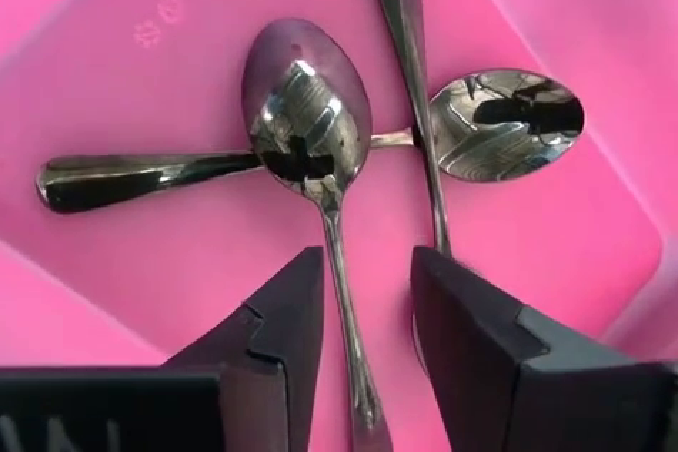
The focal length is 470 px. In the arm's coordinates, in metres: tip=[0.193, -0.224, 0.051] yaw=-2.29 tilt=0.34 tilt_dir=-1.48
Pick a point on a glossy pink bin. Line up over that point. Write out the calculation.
Glossy pink bin: at (50, 67)
Going straight down, the gripper lands at: (334, 237)
Gap right in the picture ≈ -0.082 m
Gap up in the picture ≈ 0.052 m
Picture right, in the arm's axes = (cos(yaw), sin(yaw)) = (cos(-2.29), sin(-2.29)) = (-0.659, -0.752)
Picture up, in the arm's axes = (-sin(yaw), cos(yaw)) = (0.752, -0.659)
Move = gap right * picture right + gap up * picture up = -0.082 * (-0.659, -0.752) + 0.052 * (0.752, -0.659) = (0.093, 0.027) m
New position = tip + move = (0.193, -0.224) + (0.093, 0.027) = (0.286, -0.197) m
Distance to move = sqrt(0.093^2 + 0.027^2) = 0.097 m
Lined up before moving (within 0.02 m)? 0.097 >= 0.02, so no
